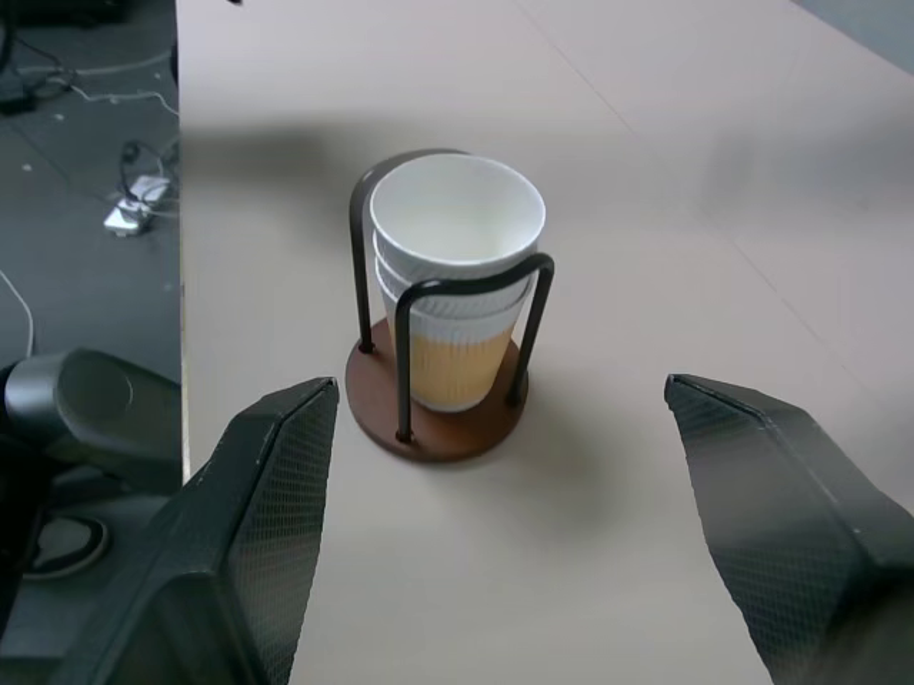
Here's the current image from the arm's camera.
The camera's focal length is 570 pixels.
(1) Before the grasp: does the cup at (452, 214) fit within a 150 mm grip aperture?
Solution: Yes.
